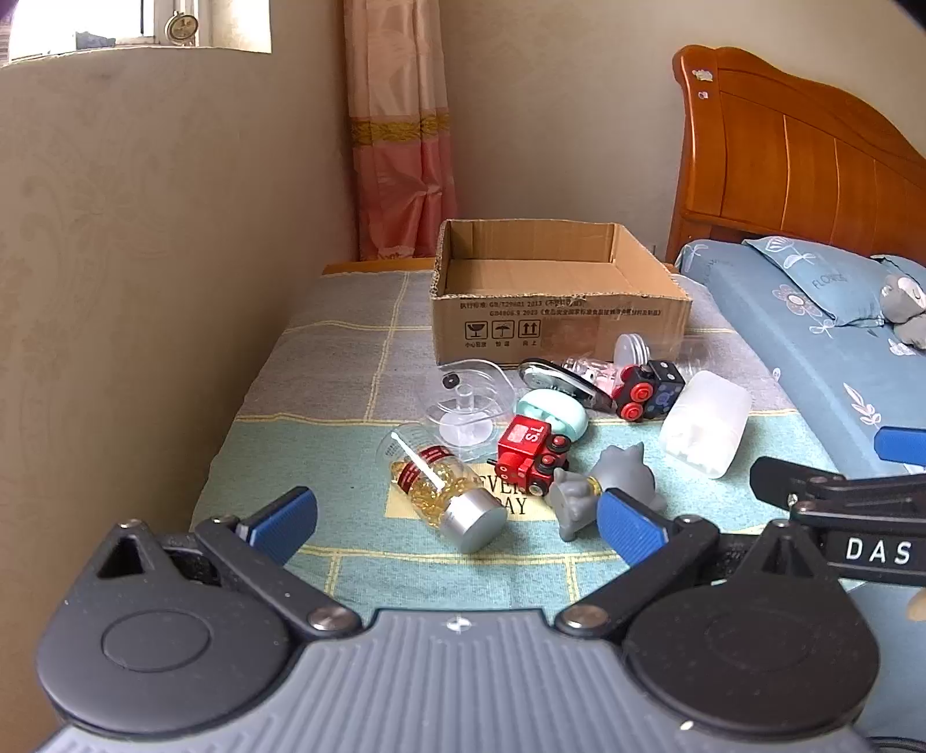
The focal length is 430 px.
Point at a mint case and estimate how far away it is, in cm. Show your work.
Location: (556, 412)
Edges: (523, 395), (587, 427)
Size in pixels = sqrt((587 - 523)^2 + (427 - 395)^2) = 72 px
Physical size: about 5.8 cm
Distance from the camera = focal length * physical size / size in pixels = 430 * 5.8 / 72 = 34.6 cm
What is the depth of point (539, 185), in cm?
118.1
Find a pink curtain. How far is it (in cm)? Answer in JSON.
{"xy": [400, 145], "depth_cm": 82.3}
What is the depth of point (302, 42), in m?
0.534
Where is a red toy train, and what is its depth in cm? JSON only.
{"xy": [533, 452], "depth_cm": 29.4}
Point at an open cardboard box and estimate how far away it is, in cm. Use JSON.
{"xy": [556, 302], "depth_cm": 36.8}
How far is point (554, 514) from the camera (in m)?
0.285
